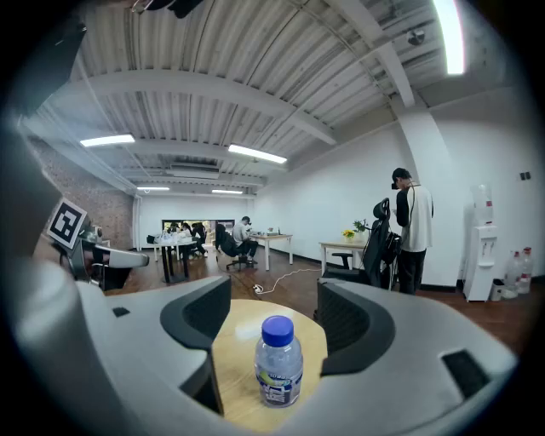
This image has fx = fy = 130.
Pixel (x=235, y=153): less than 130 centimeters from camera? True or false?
false
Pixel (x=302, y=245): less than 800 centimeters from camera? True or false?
true
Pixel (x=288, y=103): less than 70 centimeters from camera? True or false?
false
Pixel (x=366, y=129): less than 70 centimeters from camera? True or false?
false
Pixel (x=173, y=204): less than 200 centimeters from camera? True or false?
false
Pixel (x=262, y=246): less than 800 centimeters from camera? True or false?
true
